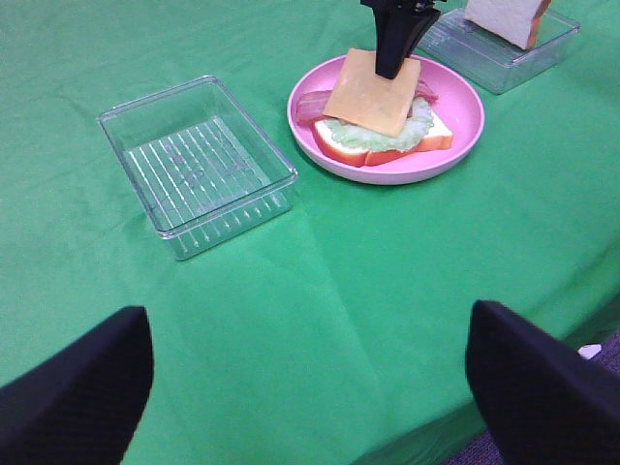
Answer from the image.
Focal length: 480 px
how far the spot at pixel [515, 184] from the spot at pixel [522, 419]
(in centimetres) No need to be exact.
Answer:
Roughly 43 centimetres
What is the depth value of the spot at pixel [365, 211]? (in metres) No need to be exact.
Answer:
Roughly 0.46 metres
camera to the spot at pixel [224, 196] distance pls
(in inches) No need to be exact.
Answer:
Roughly 19 inches
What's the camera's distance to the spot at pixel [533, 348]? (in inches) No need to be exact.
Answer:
Roughly 4 inches
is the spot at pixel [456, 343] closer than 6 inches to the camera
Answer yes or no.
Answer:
No
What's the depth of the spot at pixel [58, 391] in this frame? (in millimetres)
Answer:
Roughly 79 millimetres
